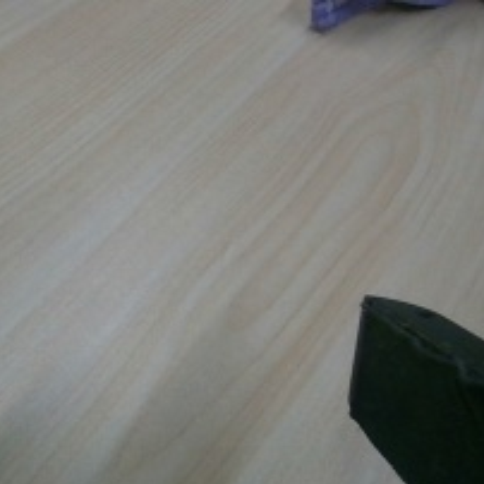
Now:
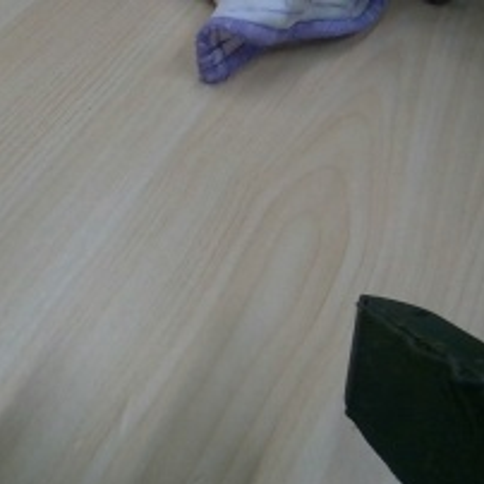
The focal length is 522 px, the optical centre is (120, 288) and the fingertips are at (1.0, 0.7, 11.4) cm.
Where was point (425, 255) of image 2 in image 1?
[479, 181]
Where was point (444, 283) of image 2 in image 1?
out of view
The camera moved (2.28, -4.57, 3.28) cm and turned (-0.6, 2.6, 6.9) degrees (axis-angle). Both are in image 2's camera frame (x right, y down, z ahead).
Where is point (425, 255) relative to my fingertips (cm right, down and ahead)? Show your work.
In image 1: (479, 181)
Lens distortion: small
With the camera's turn undone = (479, 181) rotated by (0.6, -2.6, -6.9) degrees = (431, 139)
Disparity in y = 139 - 255 = -116 px
Pixels from centre = 139 - 288 = -149 px
Depth = (focal length × move down - pixels from centre × move ahead) / disparity = (522 × (-4.57) - (-149) × 3.28) / (-116) = (-2385.54 - (-488.72)) / (-116) = -1896.82 / (-116) = 16.4 cm
Right of the camera = (x - centre x) × depth / focal length = (425 - 120) × 16.4 / 522 = 9.6 cm
Down from the camera = (y - centre y) × depth / focal length = (255 - 288) × 16.4 / 522 = -1.0 cm
From the fingertips = (right, down, depth) - fingertips = (9.6, -1.0, 16.4) - (1.0, 0.7, 11.4) = (8.6, -1.7, 5.0) cm
Is that point where the fingertips would close? no
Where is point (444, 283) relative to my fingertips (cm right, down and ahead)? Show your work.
In image 1: out of view, so can't triangulate
Depth by eye ≈ 14.9 cm
Right of the camera = (x - centre x) × depth / focal length = (444 - 120) × 14.9 / 522 = 9.2 cm
Down from the camera = (y - centre y) × depth / focal length = (283 - 288) × 14.9 / 522 = -0.1 cm
From the fingertips = (right, down, depth) - fingertips = (9.2, -0.1, 14.9) - (1.0, 0.7, 11.4) = (8.2, -0.8, 3.5) cm
Is that point where the fingertips would close? no
